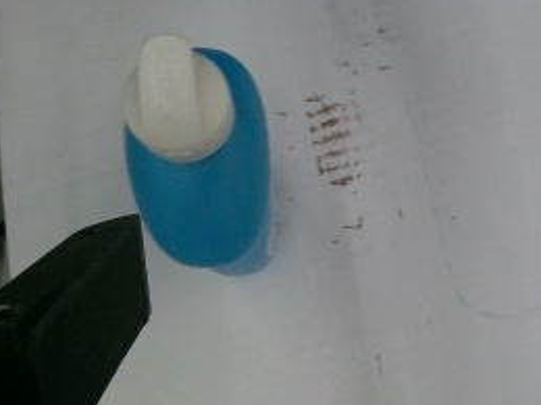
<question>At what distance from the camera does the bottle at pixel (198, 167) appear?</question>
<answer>15.4 cm</answer>
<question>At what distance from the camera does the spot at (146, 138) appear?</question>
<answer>13.9 cm</answer>
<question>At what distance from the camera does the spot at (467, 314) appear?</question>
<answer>30.5 cm</answer>
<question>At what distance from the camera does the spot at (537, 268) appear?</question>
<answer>30.8 cm</answer>
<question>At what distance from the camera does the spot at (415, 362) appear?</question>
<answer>30.1 cm</answer>
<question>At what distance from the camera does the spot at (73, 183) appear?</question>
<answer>33.6 cm</answer>
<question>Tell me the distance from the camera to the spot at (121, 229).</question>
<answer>8.8 cm</answer>
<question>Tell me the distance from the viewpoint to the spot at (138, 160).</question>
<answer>15.9 cm</answer>
